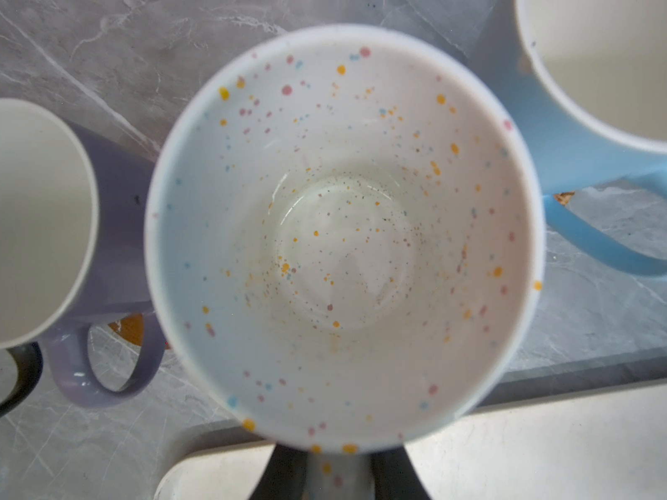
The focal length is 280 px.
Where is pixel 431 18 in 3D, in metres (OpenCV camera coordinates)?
(0.068, -0.149, 0.189)

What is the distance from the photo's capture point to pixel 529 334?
17.4cm

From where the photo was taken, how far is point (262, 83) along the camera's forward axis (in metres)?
0.064

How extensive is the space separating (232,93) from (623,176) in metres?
0.120

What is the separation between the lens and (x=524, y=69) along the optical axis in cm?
7.8

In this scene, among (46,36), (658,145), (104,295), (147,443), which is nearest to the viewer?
(658,145)

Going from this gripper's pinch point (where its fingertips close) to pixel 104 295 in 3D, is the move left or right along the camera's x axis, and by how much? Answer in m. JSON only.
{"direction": "left", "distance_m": 0.091}

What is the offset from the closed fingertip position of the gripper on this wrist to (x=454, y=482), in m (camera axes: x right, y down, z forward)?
(0.073, 0.084, 0.078)

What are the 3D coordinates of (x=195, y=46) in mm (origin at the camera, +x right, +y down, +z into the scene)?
(-102, -142, 208)

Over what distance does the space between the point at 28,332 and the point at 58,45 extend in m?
0.236

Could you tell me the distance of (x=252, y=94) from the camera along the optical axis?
6.5cm

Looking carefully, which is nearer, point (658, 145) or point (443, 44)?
point (658, 145)

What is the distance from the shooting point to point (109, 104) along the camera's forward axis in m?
0.214

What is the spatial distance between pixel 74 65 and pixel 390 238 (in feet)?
0.900

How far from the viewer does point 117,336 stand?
0.206 m

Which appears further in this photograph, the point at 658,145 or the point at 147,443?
the point at 147,443

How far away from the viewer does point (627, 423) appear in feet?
0.535

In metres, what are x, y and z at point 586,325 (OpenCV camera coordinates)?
(0.156, 0.043, 0.171)

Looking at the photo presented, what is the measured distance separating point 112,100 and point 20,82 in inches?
3.26

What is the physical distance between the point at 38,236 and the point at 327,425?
0.180m

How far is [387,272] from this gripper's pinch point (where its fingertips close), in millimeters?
66

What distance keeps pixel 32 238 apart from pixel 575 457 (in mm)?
322

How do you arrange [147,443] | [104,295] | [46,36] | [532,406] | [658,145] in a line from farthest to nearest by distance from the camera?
1. [46,36]
2. [147,443]
3. [532,406]
4. [104,295]
5. [658,145]

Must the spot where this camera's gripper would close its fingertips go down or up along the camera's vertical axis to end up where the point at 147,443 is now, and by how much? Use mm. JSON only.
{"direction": "down", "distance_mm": 76}

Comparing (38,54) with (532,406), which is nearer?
(532,406)

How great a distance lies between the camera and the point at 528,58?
7.5 centimetres

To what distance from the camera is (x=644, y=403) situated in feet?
0.532
